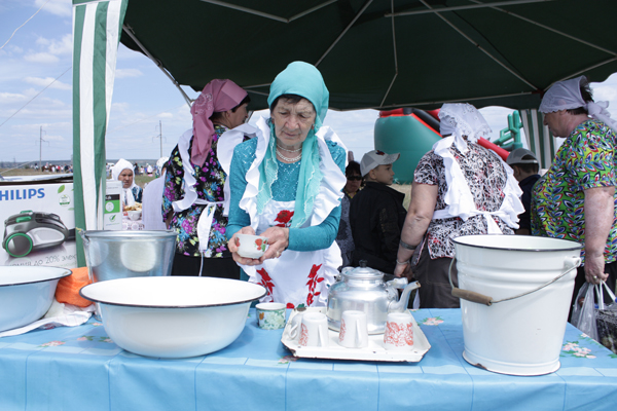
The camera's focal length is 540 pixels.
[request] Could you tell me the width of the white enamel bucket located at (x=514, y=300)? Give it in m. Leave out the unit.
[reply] 0.287
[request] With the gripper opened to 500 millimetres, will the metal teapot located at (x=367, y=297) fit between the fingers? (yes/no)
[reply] Yes
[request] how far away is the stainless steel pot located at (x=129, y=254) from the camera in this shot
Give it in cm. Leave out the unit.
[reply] 144.7
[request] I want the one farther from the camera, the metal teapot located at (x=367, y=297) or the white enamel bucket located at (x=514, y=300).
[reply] metal teapot
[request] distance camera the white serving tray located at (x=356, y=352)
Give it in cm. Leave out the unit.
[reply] 119.2
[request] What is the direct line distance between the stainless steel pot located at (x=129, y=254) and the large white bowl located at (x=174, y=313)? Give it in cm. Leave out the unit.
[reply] 39.3
